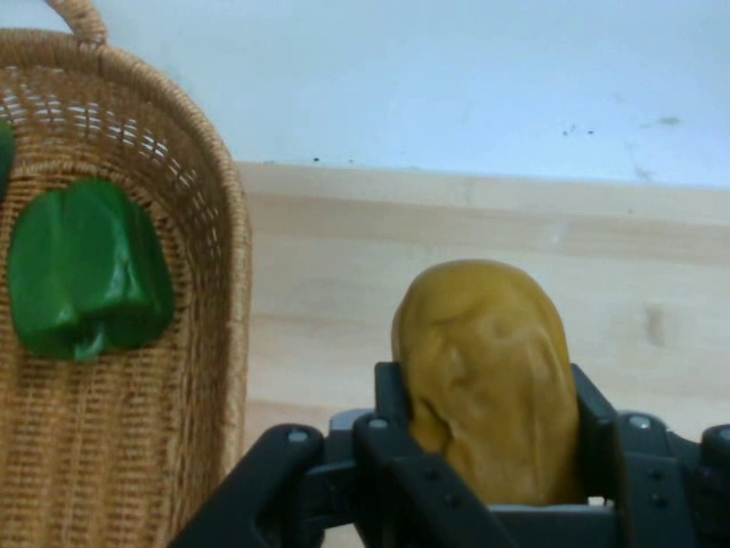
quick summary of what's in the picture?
A black gripper holds a brownish-yellow, potato-like object over a light wood surface, next to a wicker basket with a green bell pepper in it.
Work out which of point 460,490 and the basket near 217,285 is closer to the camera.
point 460,490
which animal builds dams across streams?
Beavers build dams across streams.
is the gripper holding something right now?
Yes, it has a brownish-yellow lumpy object between its jaws.
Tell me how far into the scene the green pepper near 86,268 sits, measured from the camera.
0.321 m
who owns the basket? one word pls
Unknown
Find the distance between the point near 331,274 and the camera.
0.391 m
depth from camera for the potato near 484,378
0.151 m
